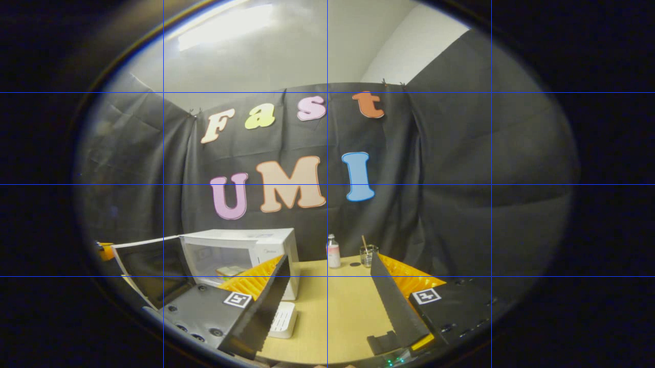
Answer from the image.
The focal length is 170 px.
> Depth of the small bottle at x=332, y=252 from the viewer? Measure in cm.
approx. 72.3 cm
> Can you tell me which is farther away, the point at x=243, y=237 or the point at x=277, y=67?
the point at x=277, y=67
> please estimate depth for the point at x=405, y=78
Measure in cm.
approx. 97.7 cm
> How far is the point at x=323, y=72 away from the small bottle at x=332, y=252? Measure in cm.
approx. 233.5 cm
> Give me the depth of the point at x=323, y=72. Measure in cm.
approx. 172.0 cm
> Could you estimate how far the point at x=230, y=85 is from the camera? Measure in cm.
approx. 110.1 cm
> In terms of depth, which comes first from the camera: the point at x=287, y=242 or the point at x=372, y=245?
the point at x=287, y=242
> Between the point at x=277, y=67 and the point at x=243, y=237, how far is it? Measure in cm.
approx. 187.3 cm
